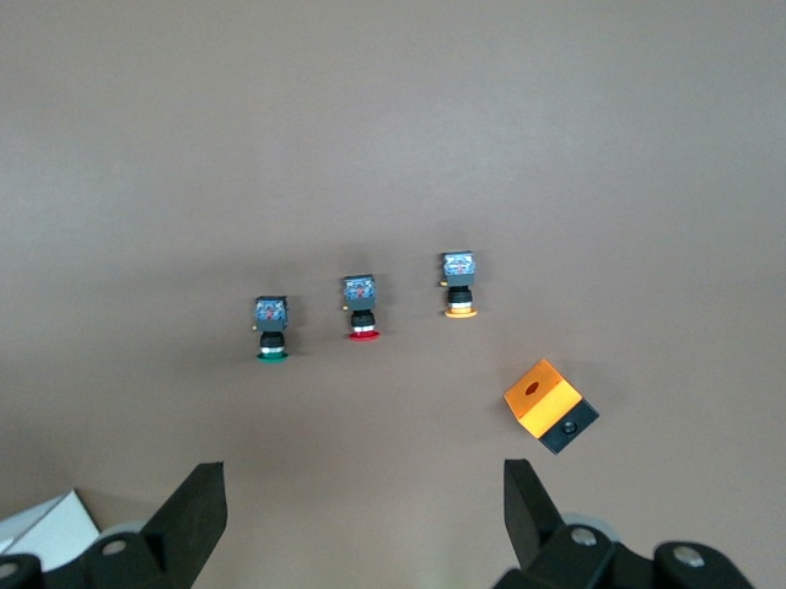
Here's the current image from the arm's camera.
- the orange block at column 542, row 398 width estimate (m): 0.071
